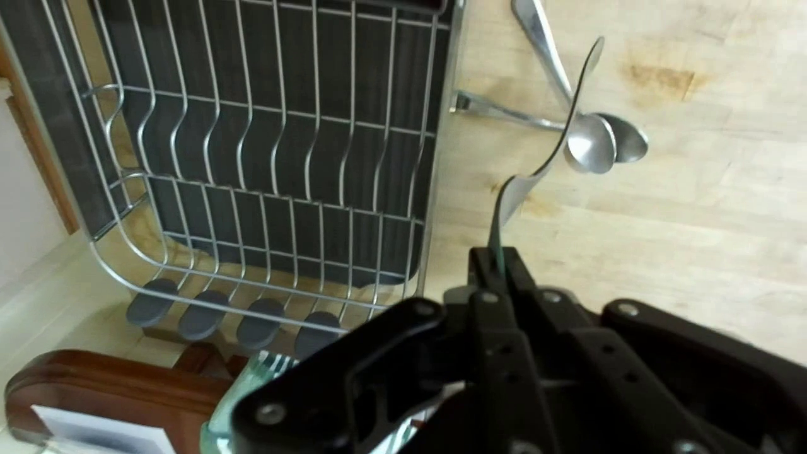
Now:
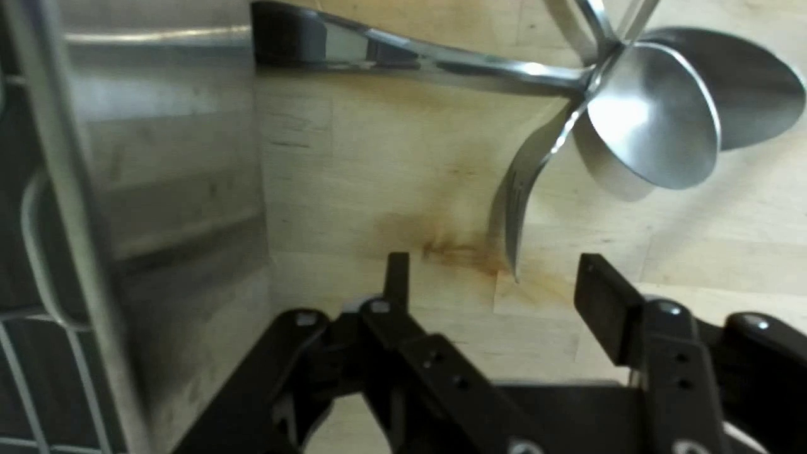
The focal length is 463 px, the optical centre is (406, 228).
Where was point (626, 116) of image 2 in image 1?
[582, 145]
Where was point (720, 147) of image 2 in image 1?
[616, 160]
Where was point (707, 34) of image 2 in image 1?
[615, 118]
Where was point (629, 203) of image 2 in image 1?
[584, 175]
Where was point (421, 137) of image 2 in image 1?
[497, 141]
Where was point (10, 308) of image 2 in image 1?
[326, 203]
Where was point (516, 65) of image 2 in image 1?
[541, 119]
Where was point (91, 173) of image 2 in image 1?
[437, 181]
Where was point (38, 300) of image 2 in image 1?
[339, 201]
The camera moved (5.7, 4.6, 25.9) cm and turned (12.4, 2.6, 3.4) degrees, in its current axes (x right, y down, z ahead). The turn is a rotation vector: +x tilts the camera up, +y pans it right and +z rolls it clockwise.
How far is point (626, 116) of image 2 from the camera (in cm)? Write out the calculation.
In image 1: (582, 145)
Lens distortion: small
Corrected for the turn = (582, 145) rotated by (-12.4, -2.6, -3.4) degrees = (553, 237)
Parallax in y = 237 - 116 = 121 px
Pixels from centre = 237 - 228 = 9 px
Depth = (focal length * move down - pixels from centre * move ahead) / parallax = (463 * 4.6 - 9 * 25.9) / 121 = (2129.8 - 233.1) / 121 = 1896.7 / 121 = 15.7 cm
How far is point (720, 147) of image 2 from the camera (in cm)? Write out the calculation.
In image 1: (616, 160)
Lens distortion: small
Corrected for the turn = (616, 160) rotated by (-12.4, -2.6, -3.4) degrees = (588, 250)
Parallax in x = 588 - 720 = -132 px
Pixels from centre = 588 - 406 = 182 px
Depth = (focal length * move right - pixels from centre * move ahead) / parallax = (463 * 5.7 - 182 * 25.9) / (-132) = (2639.1 - 4713.8) / (-132) = -2074.7 / (-132) = 15.7 cm
